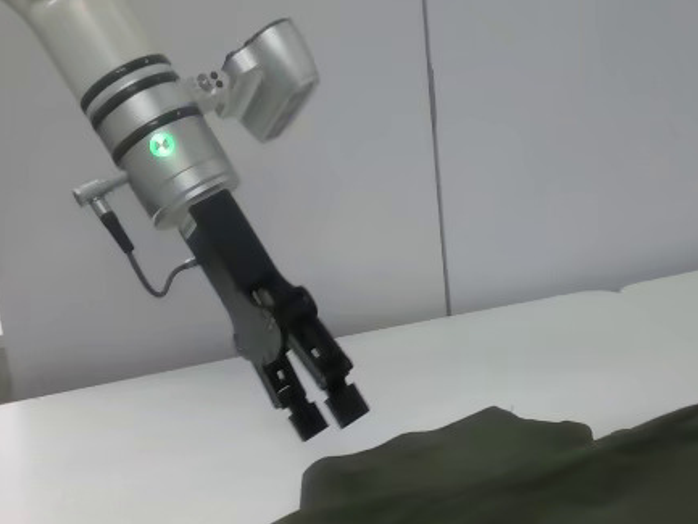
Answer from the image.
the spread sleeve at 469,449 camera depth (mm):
637
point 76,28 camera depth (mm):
456
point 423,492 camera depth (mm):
581
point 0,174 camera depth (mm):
808
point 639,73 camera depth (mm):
935
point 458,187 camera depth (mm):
911
